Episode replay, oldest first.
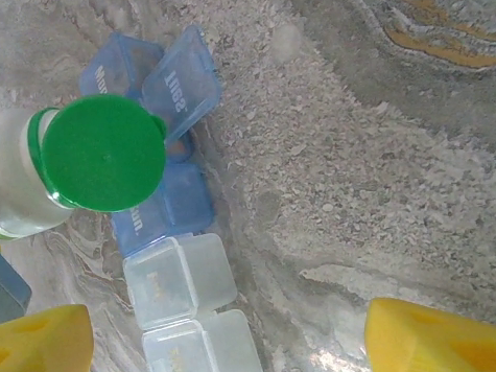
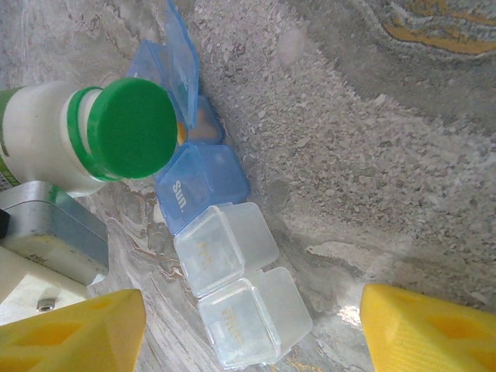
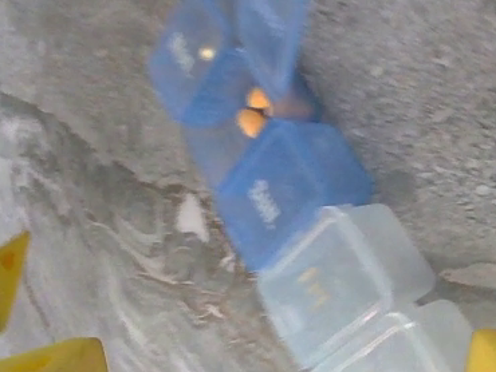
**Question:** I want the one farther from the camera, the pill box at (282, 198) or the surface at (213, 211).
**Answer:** surface at (213, 211)

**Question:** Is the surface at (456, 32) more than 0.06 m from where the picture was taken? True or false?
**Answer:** true

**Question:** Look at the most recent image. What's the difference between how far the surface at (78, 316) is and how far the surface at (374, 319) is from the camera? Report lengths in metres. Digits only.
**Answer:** 0.185

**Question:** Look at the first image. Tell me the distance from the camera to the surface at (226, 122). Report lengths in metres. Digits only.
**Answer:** 0.151

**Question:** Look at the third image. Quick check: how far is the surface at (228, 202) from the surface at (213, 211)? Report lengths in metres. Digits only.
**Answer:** 0.045

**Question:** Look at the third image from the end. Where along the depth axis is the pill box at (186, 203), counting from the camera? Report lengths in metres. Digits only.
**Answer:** 0.151

